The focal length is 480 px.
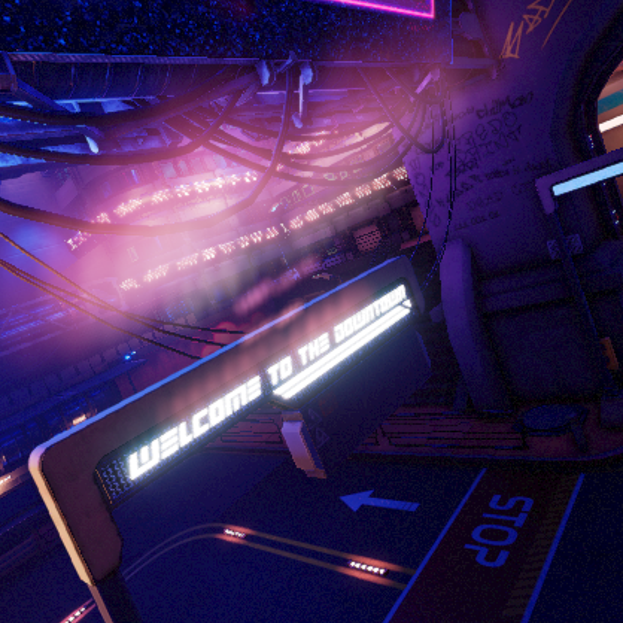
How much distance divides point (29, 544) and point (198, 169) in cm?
2622

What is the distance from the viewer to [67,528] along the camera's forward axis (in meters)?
3.15

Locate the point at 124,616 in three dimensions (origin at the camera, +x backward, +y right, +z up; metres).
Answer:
(-3.35, -1.36, -2.19)

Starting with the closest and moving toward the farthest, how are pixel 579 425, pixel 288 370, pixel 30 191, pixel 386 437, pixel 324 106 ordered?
pixel 288 370 → pixel 324 106 → pixel 579 425 → pixel 386 437 → pixel 30 191

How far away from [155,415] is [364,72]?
8.92 metres

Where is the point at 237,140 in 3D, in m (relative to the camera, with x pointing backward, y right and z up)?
(-8.16, -1.31, 2.96)

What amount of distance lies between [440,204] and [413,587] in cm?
1208

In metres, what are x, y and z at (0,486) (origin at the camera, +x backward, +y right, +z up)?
(-21.94, -15.04, -8.44)

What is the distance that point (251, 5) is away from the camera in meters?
6.73

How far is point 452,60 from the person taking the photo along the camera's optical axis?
472 inches

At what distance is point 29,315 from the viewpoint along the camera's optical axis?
2297cm

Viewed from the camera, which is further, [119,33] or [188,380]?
[119,33]

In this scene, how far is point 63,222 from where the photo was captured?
472 centimetres

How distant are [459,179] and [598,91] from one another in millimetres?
5994

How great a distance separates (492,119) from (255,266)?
76.6ft

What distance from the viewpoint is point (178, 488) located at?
71.3 feet

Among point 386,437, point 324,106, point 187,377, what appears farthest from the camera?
point 386,437

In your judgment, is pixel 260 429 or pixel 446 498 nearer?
pixel 446 498

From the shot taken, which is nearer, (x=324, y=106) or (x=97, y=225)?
(x=97, y=225)

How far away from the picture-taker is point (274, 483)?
1866 centimetres

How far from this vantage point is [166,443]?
12.5 ft

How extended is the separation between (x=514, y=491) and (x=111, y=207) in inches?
1102

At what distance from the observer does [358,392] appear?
5.57 meters
